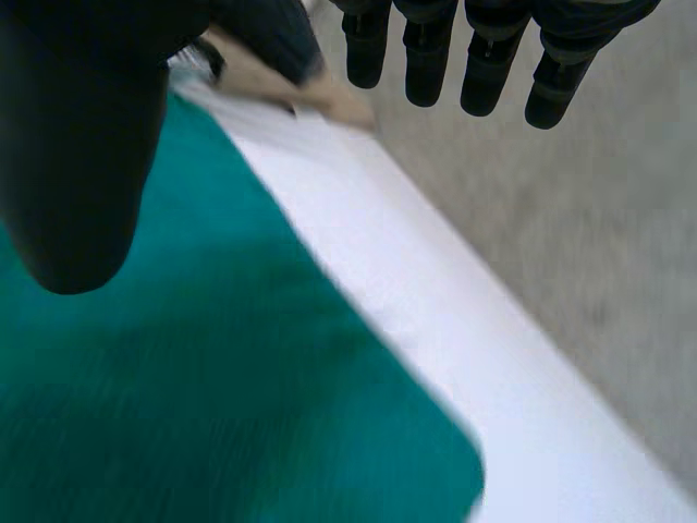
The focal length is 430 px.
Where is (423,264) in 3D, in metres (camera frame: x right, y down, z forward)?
(0.088, 0.007, 0.484)

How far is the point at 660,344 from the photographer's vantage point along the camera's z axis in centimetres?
52.7

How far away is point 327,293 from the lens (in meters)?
0.29

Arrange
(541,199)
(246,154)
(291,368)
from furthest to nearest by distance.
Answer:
(541,199) → (246,154) → (291,368)

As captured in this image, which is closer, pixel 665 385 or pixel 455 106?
pixel 665 385

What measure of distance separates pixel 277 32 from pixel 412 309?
0.33m

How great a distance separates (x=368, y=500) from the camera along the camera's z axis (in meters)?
0.20

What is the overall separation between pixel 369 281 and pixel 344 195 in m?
0.14

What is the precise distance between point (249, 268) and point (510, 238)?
1.610 ft

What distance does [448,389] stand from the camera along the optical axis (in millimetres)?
320

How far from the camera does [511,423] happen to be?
35.0 cm

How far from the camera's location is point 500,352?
0.45m

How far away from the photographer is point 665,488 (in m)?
0.51

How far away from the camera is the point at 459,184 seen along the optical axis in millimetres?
692

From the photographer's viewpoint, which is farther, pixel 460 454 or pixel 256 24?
pixel 256 24

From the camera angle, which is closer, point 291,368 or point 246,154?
point 291,368

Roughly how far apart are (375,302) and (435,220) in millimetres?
359

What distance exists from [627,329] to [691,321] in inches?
2.57

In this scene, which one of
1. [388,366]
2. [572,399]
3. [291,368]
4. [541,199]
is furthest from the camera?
[541,199]

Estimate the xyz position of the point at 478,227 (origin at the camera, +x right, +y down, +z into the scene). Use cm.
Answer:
(20.9, -4.8, 67.0)

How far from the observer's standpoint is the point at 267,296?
25.0cm

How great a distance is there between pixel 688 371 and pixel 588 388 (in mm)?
113

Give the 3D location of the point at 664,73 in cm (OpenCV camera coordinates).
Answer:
(40.3, -23.2, 53.6)
